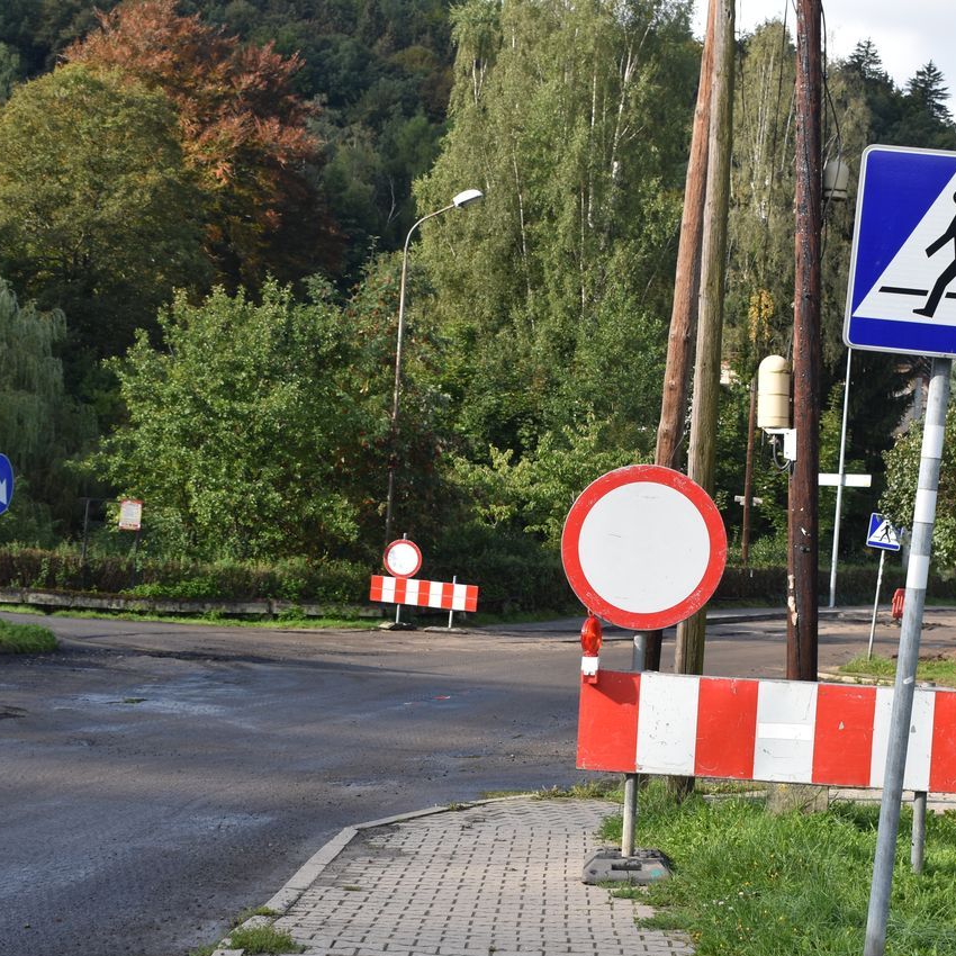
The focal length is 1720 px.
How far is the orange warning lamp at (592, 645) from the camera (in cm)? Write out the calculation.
Edge pixels: (591, 615), (591, 682)
True size ≈ 35.5 cm
Size in pixels = 682 − 615 = 67 px
Distance = focal length × true size ÷ size in pixels = 1720 × 35.5 ÷ 67 = 911.3 cm
